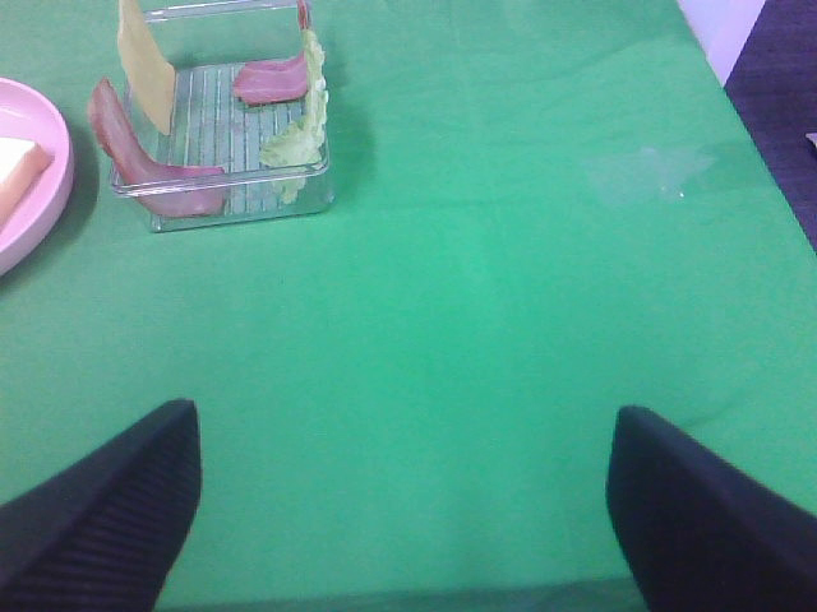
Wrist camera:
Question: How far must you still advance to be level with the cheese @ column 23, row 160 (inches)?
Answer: 13.0 inches in the pointing direction.

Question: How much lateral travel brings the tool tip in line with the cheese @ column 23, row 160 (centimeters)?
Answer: For the cheese @ column 23, row 160: 24.7 centimeters left.

